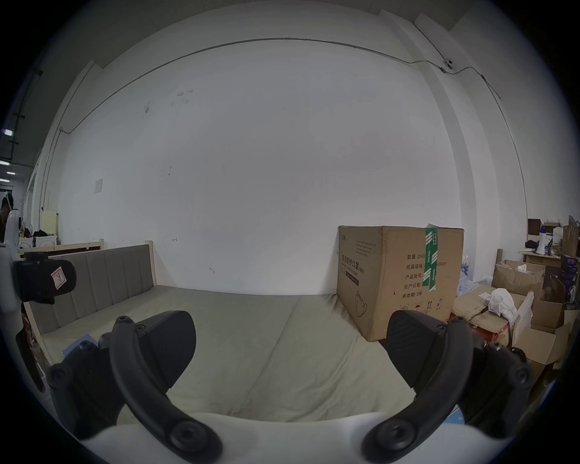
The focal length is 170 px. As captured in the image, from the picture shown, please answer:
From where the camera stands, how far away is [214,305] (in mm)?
933

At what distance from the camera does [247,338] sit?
64.4 cm

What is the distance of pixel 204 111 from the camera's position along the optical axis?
114.6 centimetres

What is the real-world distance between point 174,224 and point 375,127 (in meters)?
1.85

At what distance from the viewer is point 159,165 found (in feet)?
3.78

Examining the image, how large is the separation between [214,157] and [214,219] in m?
0.48

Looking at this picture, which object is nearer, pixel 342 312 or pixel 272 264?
pixel 342 312

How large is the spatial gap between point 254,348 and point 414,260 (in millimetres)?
734

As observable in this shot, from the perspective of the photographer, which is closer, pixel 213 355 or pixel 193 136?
pixel 213 355

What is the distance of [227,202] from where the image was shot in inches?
46.21

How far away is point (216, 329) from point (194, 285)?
649 mm

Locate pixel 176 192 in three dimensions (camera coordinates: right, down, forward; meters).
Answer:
(-0.907, -0.321, 1.162)

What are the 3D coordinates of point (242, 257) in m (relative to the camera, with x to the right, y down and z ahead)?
(-0.336, 0.182, 1.185)

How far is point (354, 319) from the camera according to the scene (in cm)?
78.7

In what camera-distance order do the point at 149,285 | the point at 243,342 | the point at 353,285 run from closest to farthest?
the point at 243,342
the point at 353,285
the point at 149,285

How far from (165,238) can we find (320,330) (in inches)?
51.52

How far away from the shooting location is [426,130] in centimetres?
117.2

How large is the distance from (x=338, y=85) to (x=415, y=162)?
0.99m

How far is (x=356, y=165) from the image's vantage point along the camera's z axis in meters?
1.18

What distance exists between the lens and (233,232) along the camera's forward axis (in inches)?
46.46

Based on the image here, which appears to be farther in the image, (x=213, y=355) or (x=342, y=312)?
(x=342, y=312)

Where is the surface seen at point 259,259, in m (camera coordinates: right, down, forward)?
(-0.217, 0.191, 1.186)

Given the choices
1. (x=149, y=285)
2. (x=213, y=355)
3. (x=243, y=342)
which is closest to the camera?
(x=213, y=355)
